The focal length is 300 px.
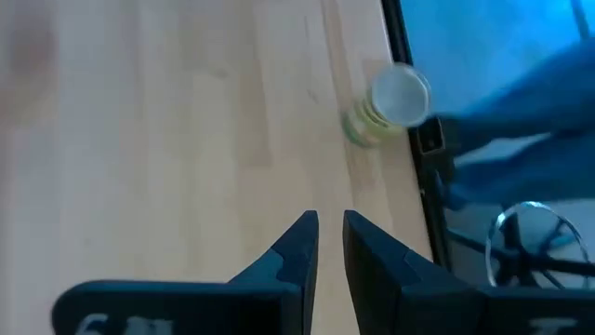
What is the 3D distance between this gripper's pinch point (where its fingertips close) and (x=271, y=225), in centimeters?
25.8

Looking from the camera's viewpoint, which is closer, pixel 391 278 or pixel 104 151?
pixel 391 278

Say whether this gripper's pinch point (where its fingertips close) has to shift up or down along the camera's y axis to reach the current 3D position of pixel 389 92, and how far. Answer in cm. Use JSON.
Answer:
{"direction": "up", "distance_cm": 10.0}

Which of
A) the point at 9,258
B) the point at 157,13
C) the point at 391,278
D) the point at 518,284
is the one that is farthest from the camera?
the point at 518,284

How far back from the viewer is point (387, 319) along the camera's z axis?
0.064 metres

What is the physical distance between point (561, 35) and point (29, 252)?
7.666 feet

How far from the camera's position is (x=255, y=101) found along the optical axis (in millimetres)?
383

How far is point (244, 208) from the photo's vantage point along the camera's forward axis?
14.04 inches

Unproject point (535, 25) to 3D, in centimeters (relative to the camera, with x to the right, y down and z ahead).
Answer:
(129.1, -79.4, 162.9)

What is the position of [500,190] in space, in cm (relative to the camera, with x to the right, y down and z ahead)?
(67.1, 6.5, 99.8)

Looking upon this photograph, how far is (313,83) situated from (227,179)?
0.171 metres

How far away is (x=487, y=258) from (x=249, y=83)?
1.240 metres

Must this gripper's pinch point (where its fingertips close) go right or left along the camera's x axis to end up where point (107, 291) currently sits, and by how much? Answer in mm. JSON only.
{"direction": "left", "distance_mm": 33}

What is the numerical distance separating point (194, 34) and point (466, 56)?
5.027 ft

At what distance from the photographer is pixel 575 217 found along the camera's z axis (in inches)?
52.71

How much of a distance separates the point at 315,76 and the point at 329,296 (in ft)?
0.920

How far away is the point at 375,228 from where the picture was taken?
0.290 ft

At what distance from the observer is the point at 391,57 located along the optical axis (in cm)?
43.6

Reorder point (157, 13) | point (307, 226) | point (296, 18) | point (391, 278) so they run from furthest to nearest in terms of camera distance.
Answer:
point (296, 18) → point (157, 13) → point (307, 226) → point (391, 278)

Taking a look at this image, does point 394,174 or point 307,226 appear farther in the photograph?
point 394,174

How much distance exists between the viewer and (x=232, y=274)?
341 mm

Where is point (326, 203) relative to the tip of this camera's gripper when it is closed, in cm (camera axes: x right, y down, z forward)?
(2.3, 2.1, 26.7)

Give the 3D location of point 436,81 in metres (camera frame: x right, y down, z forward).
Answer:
(0.653, -0.428, 1.433)

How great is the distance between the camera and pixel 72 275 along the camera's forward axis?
31.2 cm

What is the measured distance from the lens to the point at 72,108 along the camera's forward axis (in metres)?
0.342

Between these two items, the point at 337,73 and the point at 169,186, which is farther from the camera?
the point at 337,73

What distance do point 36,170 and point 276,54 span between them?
0.309 m
